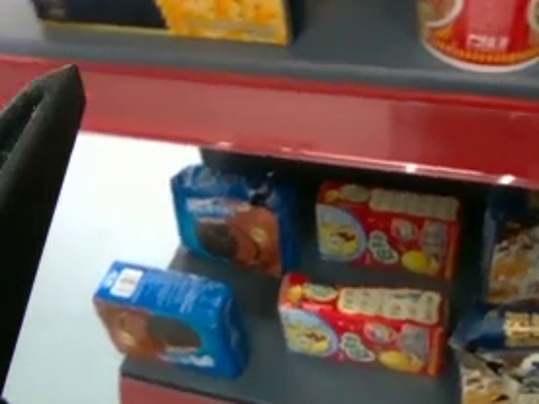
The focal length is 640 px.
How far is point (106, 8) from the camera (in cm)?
31.7
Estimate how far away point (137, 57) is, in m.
0.306
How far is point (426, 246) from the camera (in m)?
0.607
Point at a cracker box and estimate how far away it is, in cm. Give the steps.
Pixel: (170, 315)
Opposite edges: (95, 300), (244, 334)
Span in the image = √((244 - 95)² + (334 - 300)²) = 153 px
Physical span ≈ 13.6 cm
Depth = focal length · physical span / span in the image = 640 · 13.6 / 153 = 56.9 cm
